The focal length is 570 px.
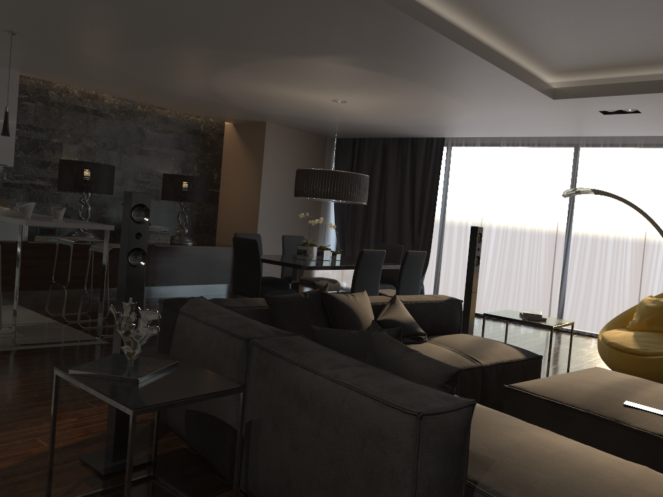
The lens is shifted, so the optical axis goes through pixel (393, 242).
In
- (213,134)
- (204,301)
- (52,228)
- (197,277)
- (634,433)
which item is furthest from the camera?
(213,134)

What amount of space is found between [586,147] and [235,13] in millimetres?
5171

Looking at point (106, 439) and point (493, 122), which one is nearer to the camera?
point (106, 439)

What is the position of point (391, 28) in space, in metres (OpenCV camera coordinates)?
(-0.02, -1.40, 3.73)

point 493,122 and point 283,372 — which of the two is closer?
point 283,372

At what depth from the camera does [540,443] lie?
7.35 ft

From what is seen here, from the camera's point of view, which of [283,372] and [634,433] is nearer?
[283,372]

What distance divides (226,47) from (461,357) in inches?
118

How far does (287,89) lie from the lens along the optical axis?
585 centimetres

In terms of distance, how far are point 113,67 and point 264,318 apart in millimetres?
3624

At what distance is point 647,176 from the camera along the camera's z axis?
702cm

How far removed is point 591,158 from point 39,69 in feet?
21.3

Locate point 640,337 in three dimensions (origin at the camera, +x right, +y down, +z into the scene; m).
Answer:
(2.15, 0.83, 4.97)

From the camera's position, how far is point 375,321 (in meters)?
3.99

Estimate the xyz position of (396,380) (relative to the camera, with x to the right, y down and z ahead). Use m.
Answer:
(0.01, 0.47, 1.96)

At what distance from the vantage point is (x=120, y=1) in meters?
3.68

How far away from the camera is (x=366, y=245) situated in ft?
29.6

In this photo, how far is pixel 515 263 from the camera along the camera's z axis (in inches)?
312

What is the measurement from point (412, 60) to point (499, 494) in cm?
340

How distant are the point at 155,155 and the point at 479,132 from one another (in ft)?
14.5

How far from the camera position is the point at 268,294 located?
5414 millimetres

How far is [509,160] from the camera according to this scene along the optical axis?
7999 mm

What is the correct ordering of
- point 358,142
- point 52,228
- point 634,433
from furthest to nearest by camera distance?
point 358,142 > point 52,228 > point 634,433
